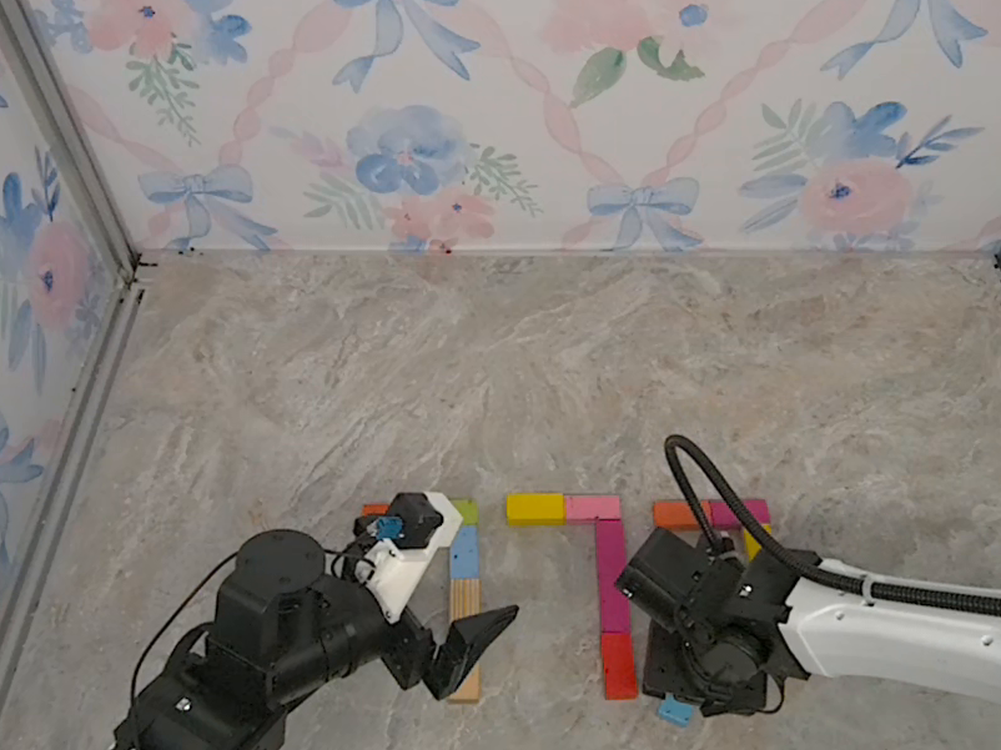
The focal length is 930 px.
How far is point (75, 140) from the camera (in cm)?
109.9
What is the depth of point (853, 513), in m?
1.00
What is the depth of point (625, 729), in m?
0.86
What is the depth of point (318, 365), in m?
1.13
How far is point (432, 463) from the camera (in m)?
1.04
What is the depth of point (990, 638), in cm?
50.9
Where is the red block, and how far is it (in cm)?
(617, 650), 89.6 cm
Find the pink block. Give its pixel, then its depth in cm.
(581, 508), 99.4 cm
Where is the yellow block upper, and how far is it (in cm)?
(521, 509), 99.4 cm
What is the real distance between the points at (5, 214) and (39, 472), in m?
0.30
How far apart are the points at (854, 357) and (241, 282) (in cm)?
78.0
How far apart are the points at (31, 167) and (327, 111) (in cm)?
34.1
